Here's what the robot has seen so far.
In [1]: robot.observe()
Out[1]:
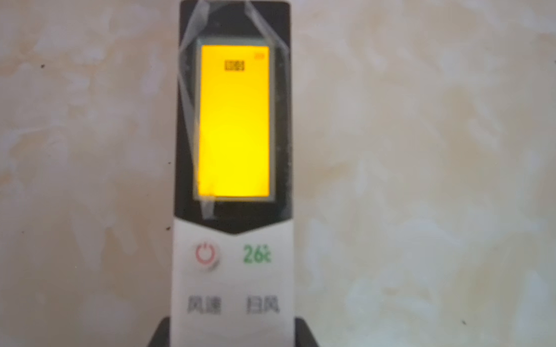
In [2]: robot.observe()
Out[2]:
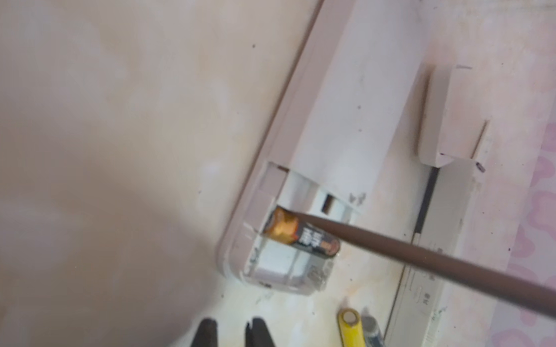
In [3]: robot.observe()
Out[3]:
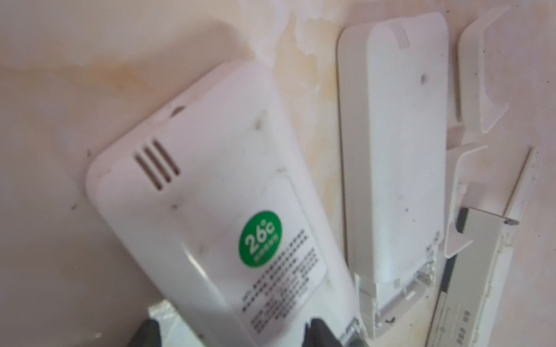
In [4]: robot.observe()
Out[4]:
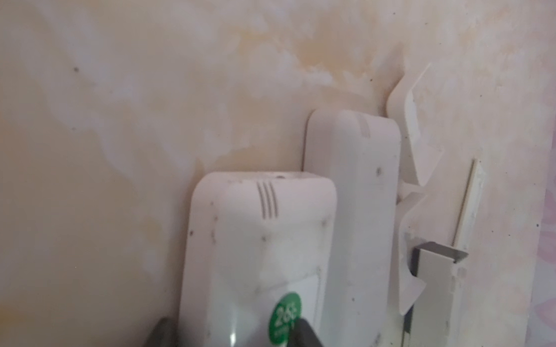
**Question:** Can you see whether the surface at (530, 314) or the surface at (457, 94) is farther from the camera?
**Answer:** surface at (530, 314)

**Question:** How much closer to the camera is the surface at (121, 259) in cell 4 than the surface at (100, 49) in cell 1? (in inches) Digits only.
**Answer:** 1.2

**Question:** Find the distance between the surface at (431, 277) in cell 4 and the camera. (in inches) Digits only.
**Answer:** 8.7

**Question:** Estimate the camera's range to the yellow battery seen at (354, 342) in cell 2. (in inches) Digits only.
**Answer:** 7.1

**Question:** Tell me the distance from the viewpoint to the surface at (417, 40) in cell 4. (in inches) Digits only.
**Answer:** 7.7

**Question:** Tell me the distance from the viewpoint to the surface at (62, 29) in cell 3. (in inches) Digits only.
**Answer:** 2.5

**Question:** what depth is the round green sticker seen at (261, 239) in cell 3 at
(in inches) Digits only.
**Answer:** 3.6

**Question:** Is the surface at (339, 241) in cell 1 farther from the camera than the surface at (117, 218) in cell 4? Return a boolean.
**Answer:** True

